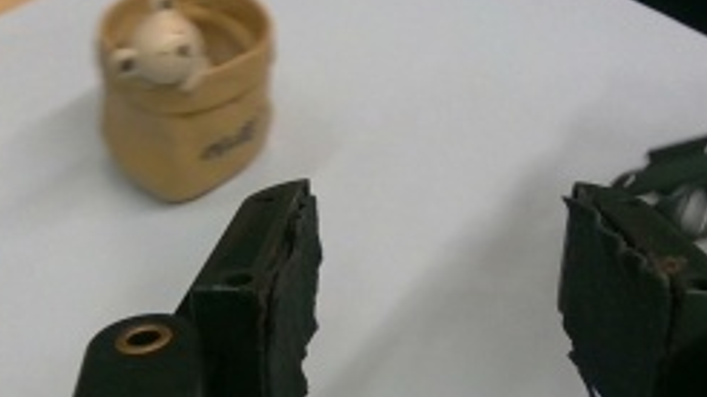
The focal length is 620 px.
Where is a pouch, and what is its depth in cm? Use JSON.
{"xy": [188, 96], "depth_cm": 26.1}
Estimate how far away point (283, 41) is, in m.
0.395
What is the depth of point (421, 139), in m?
0.366
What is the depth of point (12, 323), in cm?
26.0
